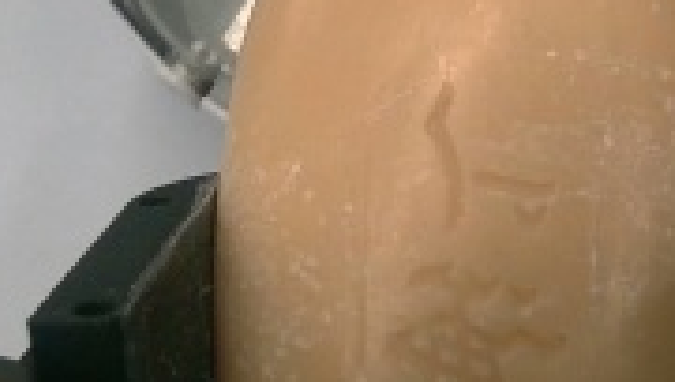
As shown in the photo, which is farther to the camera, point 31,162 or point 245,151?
point 31,162

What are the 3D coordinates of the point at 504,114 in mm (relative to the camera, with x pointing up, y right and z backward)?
(8, 17, -83)

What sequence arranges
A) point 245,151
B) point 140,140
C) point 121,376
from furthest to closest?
point 140,140, point 245,151, point 121,376

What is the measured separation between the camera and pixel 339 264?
84 millimetres

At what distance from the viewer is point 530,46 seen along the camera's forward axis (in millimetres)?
85

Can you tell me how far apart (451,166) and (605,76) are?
2.0 centimetres

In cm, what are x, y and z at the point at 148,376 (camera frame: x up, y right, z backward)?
(-1.8, -1.8, -7.8)

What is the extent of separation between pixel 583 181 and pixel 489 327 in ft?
0.059

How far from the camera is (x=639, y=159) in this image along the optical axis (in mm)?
84

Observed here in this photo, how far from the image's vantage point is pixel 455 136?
3.24 inches

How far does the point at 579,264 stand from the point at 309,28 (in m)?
0.040

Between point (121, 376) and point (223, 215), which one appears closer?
point (121, 376)

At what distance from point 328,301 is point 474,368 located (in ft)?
0.054

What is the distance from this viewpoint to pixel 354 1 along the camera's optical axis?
9.1 centimetres

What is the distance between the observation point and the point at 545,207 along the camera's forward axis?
81 millimetres

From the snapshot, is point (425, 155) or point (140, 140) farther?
point (140, 140)

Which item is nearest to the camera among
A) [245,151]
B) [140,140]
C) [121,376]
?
[121,376]

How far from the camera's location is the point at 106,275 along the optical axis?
0.082 metres

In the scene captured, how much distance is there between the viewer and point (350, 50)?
89mm

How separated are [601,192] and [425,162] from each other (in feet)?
0.061

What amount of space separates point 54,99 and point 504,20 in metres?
0.140

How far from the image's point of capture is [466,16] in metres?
0.086

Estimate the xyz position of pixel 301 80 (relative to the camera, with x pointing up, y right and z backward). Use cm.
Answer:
(1.2, -0.4, -9.1)
